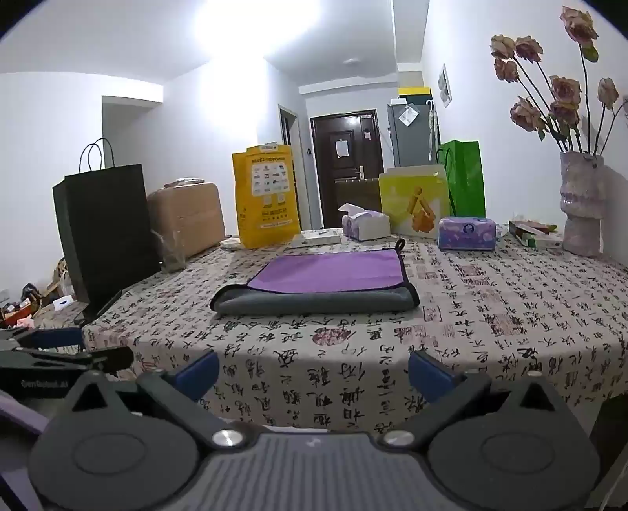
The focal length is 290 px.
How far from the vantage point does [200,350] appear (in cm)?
33.9

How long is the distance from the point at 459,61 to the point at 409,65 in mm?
2247

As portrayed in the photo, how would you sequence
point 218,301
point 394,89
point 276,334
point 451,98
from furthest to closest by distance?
point 394,89, point 451,98, point 218,301, point 276,334

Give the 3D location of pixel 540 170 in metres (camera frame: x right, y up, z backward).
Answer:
(0.844, 0.424, -0.795)

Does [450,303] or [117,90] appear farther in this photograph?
[117,90]

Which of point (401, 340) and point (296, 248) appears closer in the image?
point (401, 340)

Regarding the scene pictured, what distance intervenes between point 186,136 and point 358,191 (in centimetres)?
274.7

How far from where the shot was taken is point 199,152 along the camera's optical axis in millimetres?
3095

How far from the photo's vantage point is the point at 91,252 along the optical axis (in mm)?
563

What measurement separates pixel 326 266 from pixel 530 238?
0.519 m

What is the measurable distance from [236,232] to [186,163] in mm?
1132

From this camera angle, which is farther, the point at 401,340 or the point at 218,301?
the point at 218,301

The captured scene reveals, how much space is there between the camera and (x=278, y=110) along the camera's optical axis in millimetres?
3498

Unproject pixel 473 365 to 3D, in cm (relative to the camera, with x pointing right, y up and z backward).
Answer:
(15.4, -8.0, -25.0)

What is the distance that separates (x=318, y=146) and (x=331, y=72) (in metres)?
1.427

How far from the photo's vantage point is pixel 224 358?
1.077 ft

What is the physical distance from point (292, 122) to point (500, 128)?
3787mm

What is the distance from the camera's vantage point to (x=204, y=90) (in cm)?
283.4

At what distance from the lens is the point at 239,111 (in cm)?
284.9

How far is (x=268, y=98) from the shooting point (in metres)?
3.201

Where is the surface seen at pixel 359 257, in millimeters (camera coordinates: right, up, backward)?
(92, 55, -619)

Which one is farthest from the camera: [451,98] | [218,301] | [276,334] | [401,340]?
[451,98]

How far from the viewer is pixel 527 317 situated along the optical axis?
0.298 m
